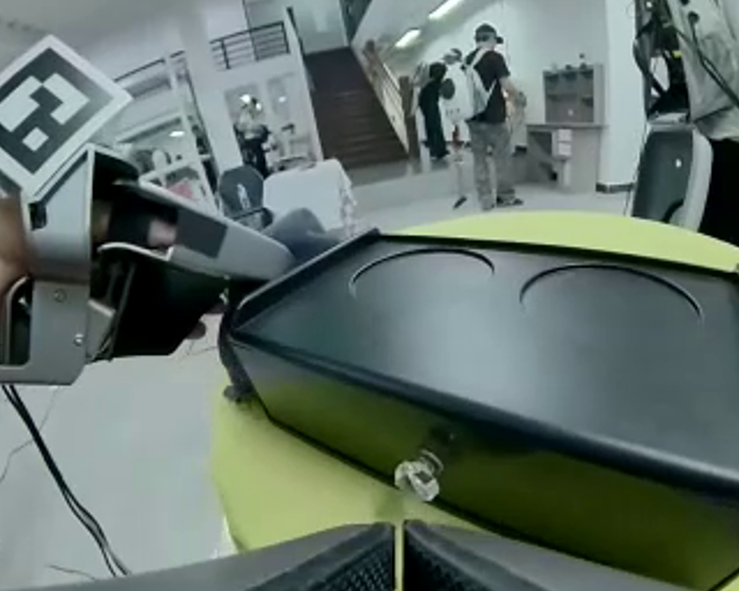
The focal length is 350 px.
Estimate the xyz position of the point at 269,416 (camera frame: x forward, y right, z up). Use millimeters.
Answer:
(217, -67, -78)

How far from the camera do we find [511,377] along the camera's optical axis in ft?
0.385

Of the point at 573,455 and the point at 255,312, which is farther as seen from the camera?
the point at 255,312

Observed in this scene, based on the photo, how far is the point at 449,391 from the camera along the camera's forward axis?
0.390 feet

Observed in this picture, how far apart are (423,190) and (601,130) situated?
83.92 inches

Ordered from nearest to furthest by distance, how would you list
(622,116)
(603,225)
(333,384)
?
(333,384), (603,225), (622,116)

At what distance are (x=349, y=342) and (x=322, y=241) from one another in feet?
0.339

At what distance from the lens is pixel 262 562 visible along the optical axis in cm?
6.8

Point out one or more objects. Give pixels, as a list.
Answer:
- small shiny knob (409,479)

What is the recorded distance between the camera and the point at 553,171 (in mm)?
3821

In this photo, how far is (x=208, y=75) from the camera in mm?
3338

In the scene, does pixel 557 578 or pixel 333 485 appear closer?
pixel 557 578

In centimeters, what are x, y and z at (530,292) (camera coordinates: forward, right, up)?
(16.2, 7.9, 0.3)

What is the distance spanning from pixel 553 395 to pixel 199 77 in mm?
4409

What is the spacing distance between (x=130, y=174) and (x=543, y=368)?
213mm

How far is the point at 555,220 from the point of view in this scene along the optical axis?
505 mm

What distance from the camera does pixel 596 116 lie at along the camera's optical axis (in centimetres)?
309.6

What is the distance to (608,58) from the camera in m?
2.738
